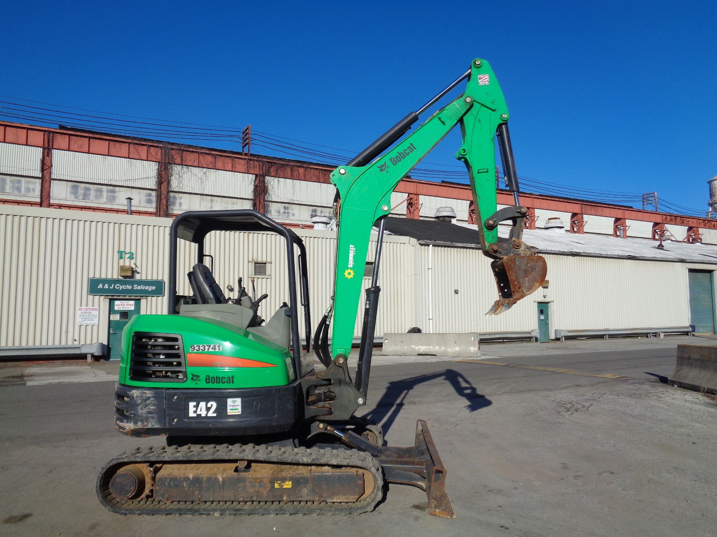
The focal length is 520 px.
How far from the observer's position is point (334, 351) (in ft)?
16.6

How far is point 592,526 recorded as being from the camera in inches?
168

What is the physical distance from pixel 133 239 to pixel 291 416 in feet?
53.0

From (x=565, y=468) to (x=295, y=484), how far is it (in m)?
3.22

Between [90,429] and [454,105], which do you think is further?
[90,429]

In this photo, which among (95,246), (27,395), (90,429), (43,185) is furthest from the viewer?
(43,185)

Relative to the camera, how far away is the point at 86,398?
405 inches

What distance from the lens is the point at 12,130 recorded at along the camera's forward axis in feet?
98.2

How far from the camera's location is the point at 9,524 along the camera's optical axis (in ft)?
14.1

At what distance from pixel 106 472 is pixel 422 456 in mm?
2804

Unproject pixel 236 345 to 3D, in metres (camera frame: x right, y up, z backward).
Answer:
(-1.01, -0.65, -4.33)

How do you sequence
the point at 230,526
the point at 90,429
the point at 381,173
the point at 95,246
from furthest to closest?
the point at 95,246 > the point at 90,429 > the point at 381,173 > the point at 230,526

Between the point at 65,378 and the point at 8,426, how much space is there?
6.02 metres

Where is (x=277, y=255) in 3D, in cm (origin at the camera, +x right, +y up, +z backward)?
(-324, 52, -2078)

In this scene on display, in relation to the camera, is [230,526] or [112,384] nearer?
[230,526]

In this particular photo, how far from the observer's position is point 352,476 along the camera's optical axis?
4363 mm

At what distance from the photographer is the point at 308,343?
5.71 m

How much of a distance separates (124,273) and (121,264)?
15.3 inches

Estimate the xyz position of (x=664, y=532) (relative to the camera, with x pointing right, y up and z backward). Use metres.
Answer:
(2.45, -2.12, -4.16)

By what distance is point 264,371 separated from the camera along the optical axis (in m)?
4.36

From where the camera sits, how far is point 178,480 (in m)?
4.29

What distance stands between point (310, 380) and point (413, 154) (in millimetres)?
2557

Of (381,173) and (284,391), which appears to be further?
(381,173)
